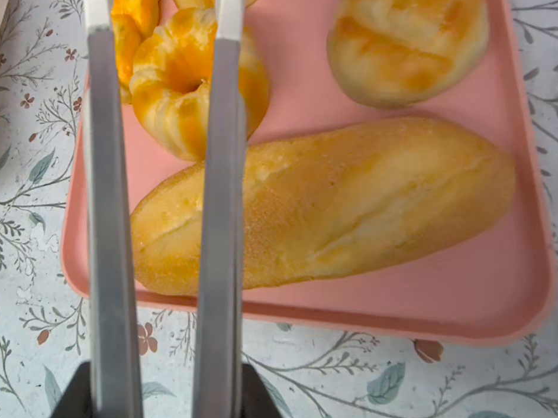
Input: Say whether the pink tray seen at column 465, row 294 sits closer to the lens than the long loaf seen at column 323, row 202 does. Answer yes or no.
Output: no
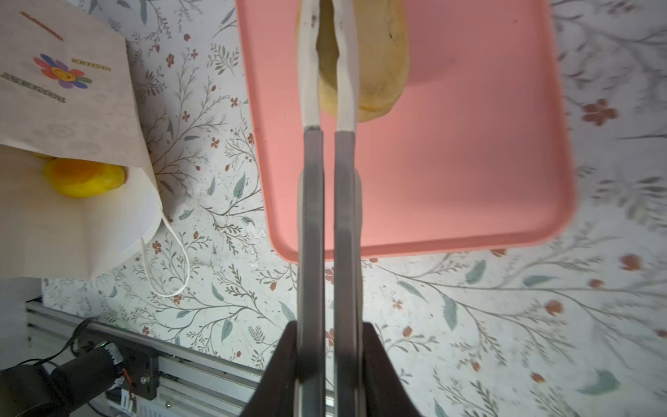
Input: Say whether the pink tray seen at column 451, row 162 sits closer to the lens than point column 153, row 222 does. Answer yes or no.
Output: yes
